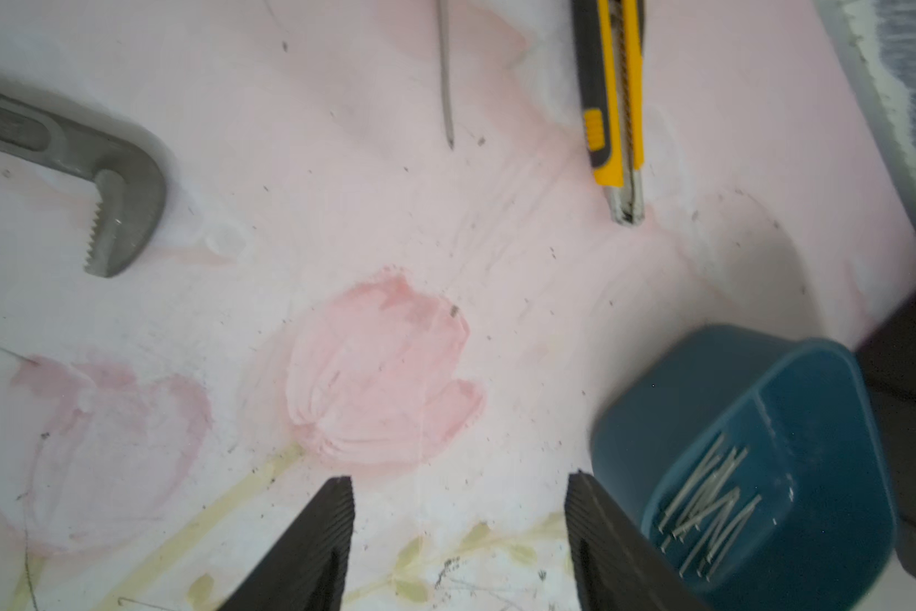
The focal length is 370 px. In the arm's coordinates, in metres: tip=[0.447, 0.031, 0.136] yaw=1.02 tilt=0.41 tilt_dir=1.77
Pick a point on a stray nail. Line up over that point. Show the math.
Stray nail: at (445, 60)
Spot straight below the gripper: (395, 346)
Error right in the picture ≈ 0.027 m
Error up in the picture ≈ 0.133 m
Picture right, in the arm's axes = (cos(yaw), sin(yaw)) = (cos(1.02), sin(1.02)) = (0.523, 0.852)
Picture up, in the arm's axes = (-sin(yaw), cos(yaw)) = (-0.852, 0.523)
Move = error right × picture right + error up × picture up = 0.027 × (0.523, 0.852) + 0.133 × (-0.852, 0.523) = (-0.099, 0.093) m
New position = tip + move = (0.447, 0.031) + (-0.099, 0.093) = (0.348, 0.124) m
Distance to move = √((-0.099)² + 0.093²) = 0.136 m
Already lined up (within 0.02 m)? 0.136 ≥ 0.02, so no
